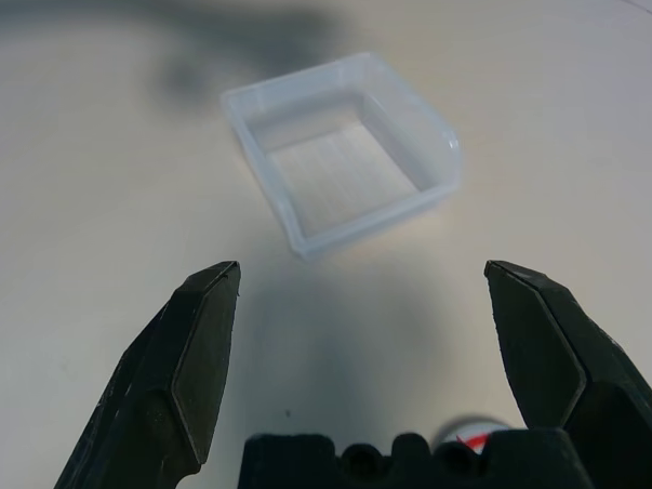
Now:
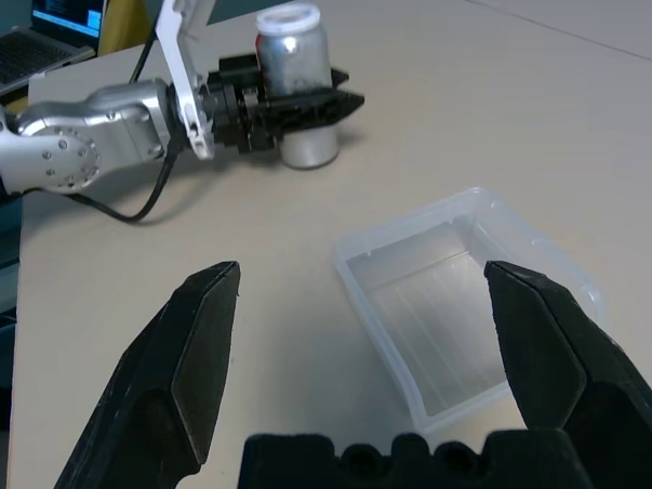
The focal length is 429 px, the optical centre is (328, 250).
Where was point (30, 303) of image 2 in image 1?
out of view
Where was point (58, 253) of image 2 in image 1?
out of view
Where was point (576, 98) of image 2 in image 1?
out of view
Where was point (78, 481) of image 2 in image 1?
on the gripper
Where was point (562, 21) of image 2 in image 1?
out of view
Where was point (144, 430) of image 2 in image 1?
on the gripper
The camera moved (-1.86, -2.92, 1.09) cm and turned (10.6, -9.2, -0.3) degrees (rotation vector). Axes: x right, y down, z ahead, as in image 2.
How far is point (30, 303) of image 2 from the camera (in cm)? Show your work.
Same point in image 1: out of view, so can't triangulate
Depth by eye ≈ 30.0 cm
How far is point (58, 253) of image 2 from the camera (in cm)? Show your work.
Same point in image 1: out of view, so can't triangulate
Depth by eye ≈ 33.9 cm
